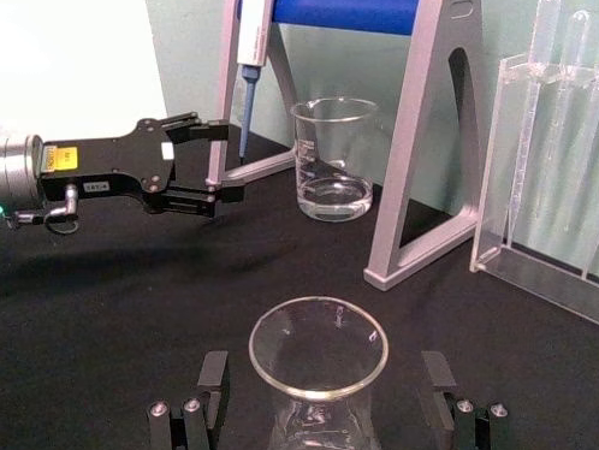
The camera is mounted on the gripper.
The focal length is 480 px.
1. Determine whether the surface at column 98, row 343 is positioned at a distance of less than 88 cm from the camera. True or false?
true
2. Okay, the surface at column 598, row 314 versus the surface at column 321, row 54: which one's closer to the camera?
surface at column 598, row 314
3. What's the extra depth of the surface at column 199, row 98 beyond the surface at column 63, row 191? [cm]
58.4
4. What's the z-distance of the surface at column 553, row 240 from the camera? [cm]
43.2
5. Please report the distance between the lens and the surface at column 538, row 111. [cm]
37.8
